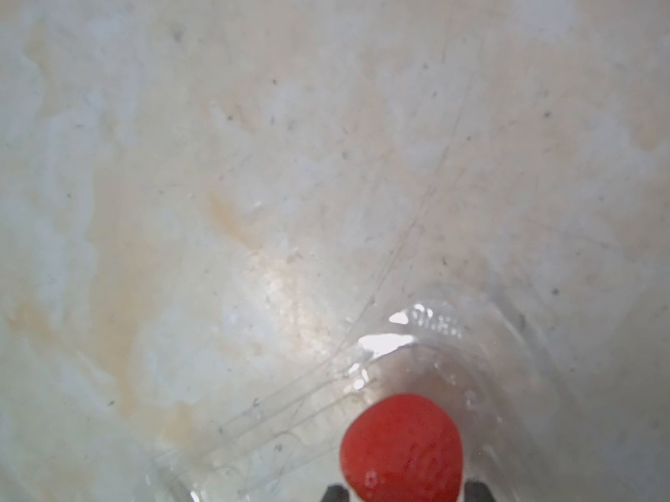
Query: Could you estimate how far the spot at pixel <453, 285> is from the camera in m?
Result: 0.094 m
Query: For this image, determine the depth of the spot at pixel <493, 388>. Give it in m.
Result: 0.094 m
Query: Distance of the spot at pixel <334, 111> from the lens in m?
Result: 0.098 m
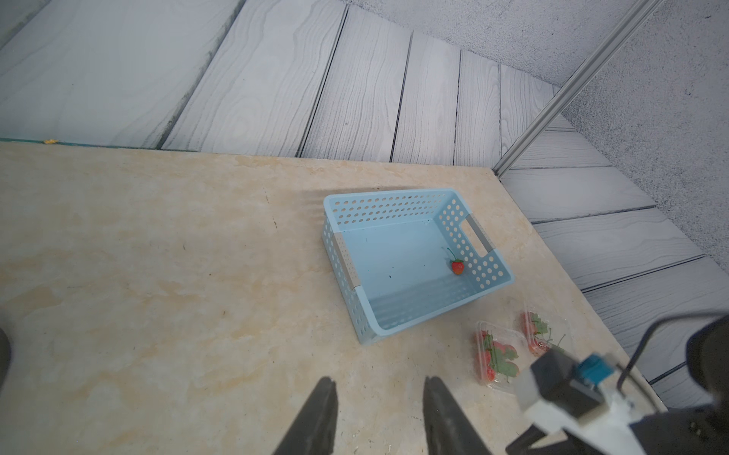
Query: Could you estimate how far the spot at pixel <349, 414> is from the camera in m?
Result: 0.312 m
Query: For this image, determine the depth of the spot at pixel <622, 199>. Give it in m.
Result: 0.617 m
Query: Distance of the spot at pixel <313, 256> from the lens in m?
Result: 0.411 m
